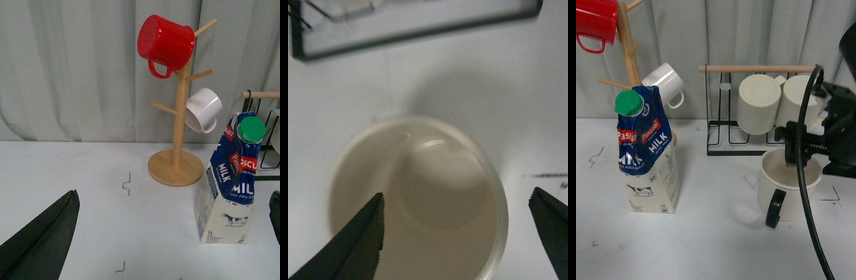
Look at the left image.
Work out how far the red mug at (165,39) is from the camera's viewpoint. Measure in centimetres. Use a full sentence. The distance between the lens and the red mug at (165,39) is 34.0 centimetres.
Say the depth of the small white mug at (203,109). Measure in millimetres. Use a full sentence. Looking through the camera, the small white mug at (203,109) is about 453 millimetres away.
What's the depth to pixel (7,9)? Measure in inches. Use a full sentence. Along the camera's viewing axis, pixel (7,9) is 17.1 inches out.
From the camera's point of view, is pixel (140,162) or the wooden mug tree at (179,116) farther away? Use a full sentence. Given the wooden mug tree at (179,116) and pixel (140,162), the farther one from the lens is pixel (140,162).
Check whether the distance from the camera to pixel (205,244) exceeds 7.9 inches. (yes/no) yes
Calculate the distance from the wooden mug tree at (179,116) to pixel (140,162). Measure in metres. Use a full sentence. Between the wooden mug tree at (179,116) and pixel (140,162), the distance is 0.161 metres.
